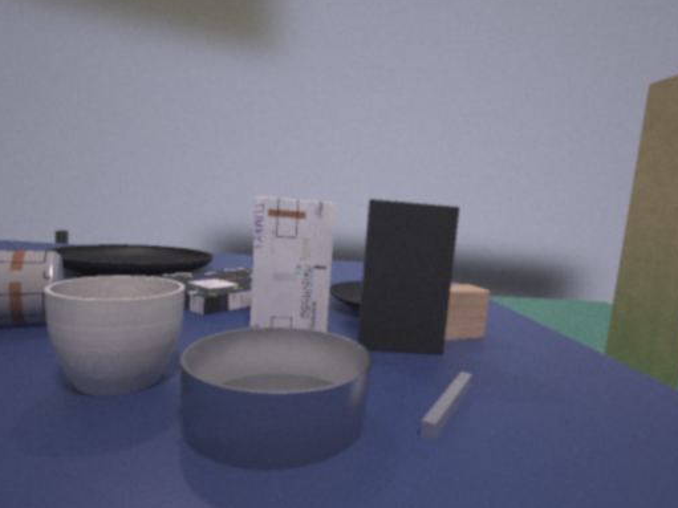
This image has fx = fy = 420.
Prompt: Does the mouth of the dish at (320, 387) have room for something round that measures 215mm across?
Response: nope

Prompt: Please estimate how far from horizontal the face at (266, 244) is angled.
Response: approx. 90°

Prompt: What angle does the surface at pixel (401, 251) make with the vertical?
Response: approx. 0°

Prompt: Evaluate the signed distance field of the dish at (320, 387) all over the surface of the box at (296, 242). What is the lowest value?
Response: approx. 109mm

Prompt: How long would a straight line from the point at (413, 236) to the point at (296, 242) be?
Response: approx. 113mm

